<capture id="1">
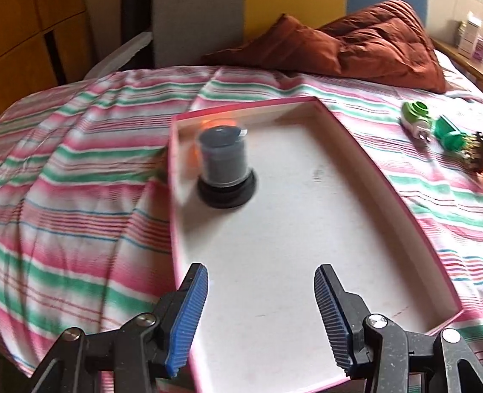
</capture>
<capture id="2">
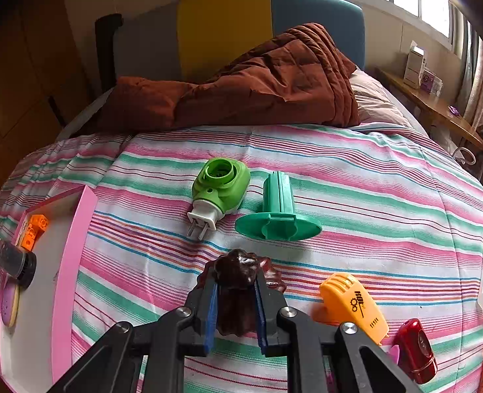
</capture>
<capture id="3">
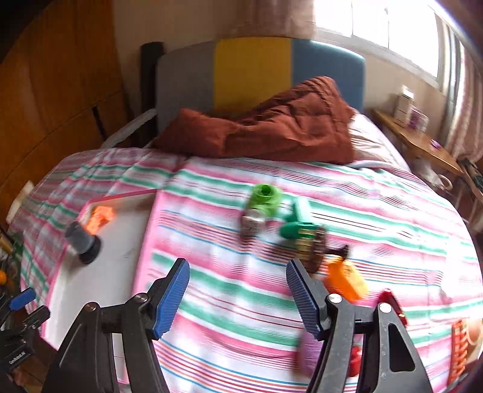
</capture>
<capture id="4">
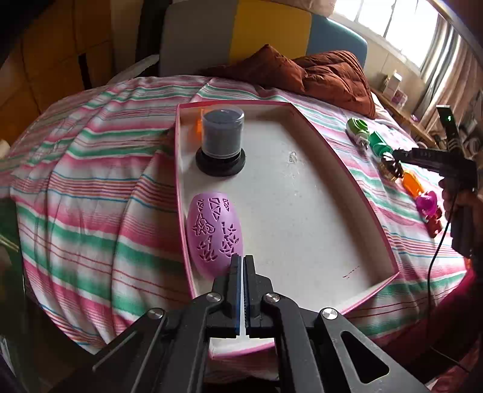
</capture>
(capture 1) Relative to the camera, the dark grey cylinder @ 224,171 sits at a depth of 0.216 metres.
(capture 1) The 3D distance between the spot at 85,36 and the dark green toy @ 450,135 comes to 1.532 metres.
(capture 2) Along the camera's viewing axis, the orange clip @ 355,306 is 0.113 metres out.
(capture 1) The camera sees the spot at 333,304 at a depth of 0.084 metres.
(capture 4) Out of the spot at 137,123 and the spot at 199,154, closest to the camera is the spot at 199,154.
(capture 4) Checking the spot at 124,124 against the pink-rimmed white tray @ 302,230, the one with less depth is the pink-rimmed white tray @ 302,230.
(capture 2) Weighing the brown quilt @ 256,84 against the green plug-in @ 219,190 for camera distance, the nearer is the green plug-in.
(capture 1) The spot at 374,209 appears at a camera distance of 0.224 metres.
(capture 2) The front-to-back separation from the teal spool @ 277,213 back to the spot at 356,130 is 0.161 metres.
